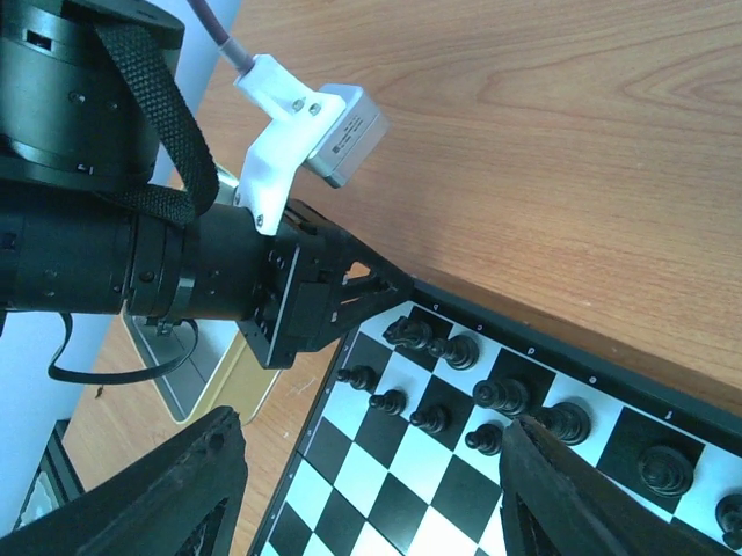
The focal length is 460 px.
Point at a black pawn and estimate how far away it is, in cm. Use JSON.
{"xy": [485, 439], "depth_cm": 22.2}
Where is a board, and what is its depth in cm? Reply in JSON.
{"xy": [375, 485], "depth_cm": 26.8}
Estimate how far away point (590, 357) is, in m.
0.21
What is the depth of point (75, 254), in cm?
16.4
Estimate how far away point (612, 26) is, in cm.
26.5
